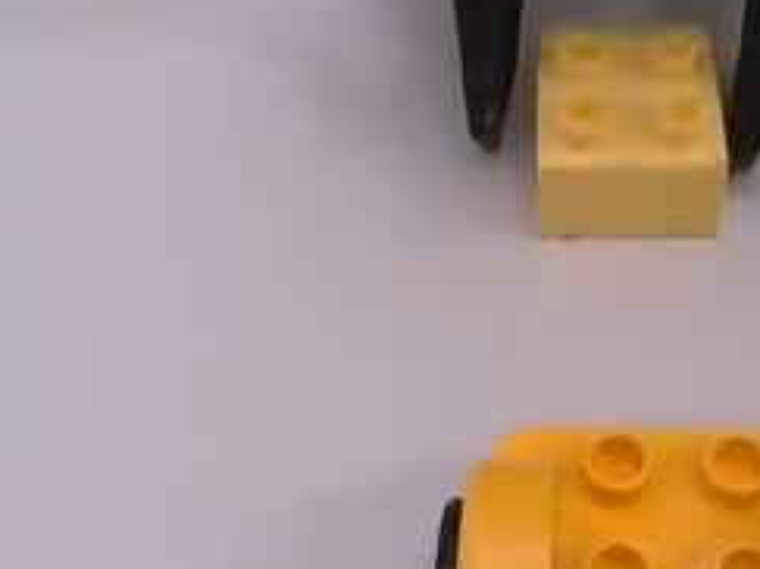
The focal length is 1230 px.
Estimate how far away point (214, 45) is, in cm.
25.5
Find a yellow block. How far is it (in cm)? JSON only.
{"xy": [633, 139], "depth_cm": 20.8}
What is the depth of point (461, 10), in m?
0.212
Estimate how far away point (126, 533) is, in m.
0.183
